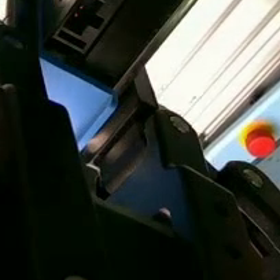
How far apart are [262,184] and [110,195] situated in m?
0.03

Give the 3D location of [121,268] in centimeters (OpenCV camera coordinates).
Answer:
(-0.3, 1.9, 8.6)

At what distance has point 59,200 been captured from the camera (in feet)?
0.27

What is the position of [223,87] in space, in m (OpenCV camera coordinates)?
(0.087, -0.058, 0.614)

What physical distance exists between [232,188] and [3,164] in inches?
2.38

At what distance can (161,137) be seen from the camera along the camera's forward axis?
0.413ft

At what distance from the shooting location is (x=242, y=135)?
613 millimetres

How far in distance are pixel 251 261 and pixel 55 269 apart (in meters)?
0.04

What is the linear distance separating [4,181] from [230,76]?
54.0 cm

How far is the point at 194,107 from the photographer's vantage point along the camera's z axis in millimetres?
626

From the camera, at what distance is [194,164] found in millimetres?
123

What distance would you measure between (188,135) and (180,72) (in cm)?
46.9

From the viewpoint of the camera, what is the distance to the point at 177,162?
0.392 ft

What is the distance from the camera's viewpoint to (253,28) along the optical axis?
57.5 cm

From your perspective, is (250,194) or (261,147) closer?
(250,194)

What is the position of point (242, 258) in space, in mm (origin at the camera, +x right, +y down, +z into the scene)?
(16, 19, 99)

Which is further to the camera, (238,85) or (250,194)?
(238,85)

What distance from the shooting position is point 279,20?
0.57 metres

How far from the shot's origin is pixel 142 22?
135 mm

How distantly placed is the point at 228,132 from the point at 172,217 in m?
0.51
